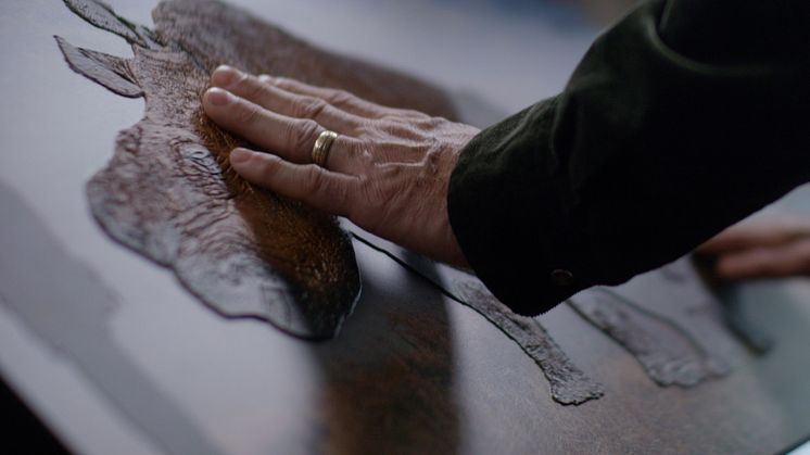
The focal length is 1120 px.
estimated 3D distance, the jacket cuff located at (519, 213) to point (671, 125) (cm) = 10.8
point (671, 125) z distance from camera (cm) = 67.6
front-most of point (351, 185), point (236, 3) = point (351, 185)
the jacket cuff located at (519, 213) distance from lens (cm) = 71.1
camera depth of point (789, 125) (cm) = 68.4
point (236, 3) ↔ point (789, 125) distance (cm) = 47.0
